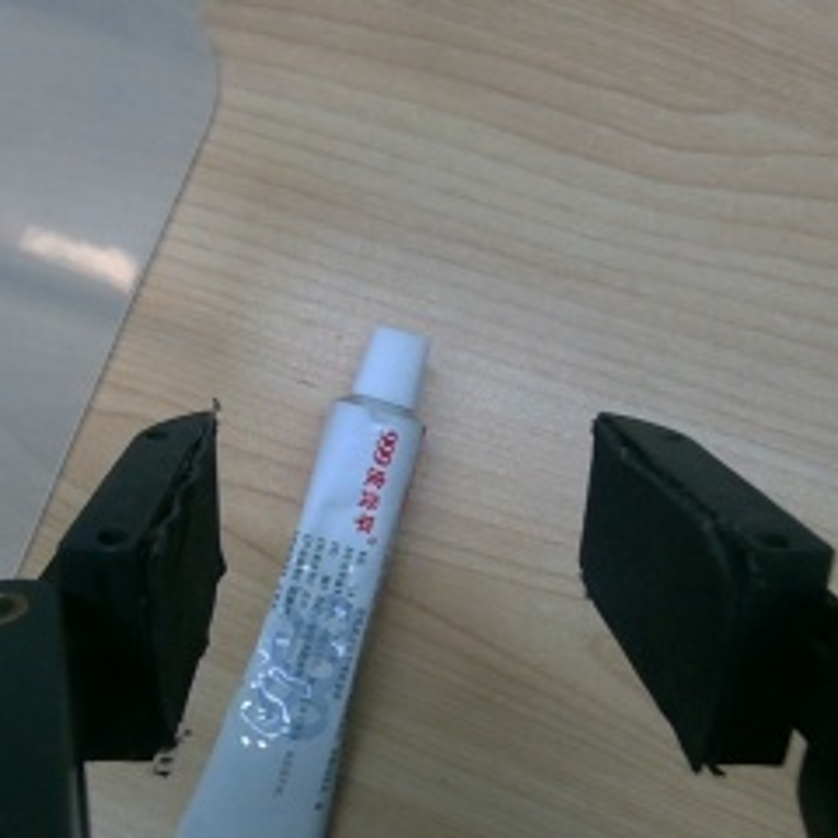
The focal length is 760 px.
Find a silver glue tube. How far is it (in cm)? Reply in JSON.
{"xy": [263, 794], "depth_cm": 15.9}
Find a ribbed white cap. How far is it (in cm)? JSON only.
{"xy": [392, 368], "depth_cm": 16.6}
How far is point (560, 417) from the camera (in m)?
0.178
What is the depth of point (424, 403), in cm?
18.1
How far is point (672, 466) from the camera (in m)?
0.087
